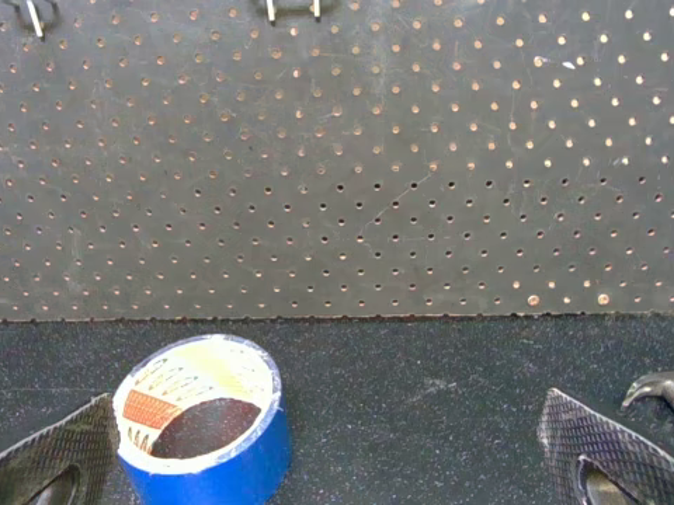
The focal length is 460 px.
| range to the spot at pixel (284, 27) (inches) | 11.4 |
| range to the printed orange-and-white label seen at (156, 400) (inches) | 10.4 |
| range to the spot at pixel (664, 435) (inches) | 10.3 |
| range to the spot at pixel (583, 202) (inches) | 12.6 |
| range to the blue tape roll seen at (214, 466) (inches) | 8.0 |
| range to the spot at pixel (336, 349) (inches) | 13.1 |
